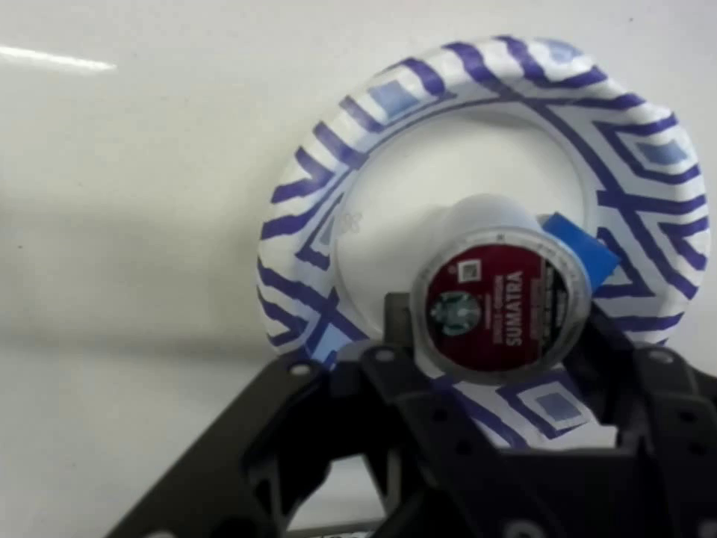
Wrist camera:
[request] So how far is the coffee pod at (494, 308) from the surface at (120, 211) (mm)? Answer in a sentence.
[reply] Measured in 3D, the distance from the coffee pod at (494, 308) to the surface at (120, 211) is 132 mm.
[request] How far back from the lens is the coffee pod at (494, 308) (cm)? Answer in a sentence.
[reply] Looking through the camera, the coffee pod at (494, 308) is about 14.4 cm away.
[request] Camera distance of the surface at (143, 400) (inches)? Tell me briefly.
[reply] The surface at (143, 400) sits 9.0 in from the camera.
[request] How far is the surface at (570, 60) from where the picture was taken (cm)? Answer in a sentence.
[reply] Relative to the camera, the surface at (570, 60) sits at a depth of 15.7 cm.
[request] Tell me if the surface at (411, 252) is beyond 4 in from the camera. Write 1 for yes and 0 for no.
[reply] 1
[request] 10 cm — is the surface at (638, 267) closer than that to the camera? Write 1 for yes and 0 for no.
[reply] 0
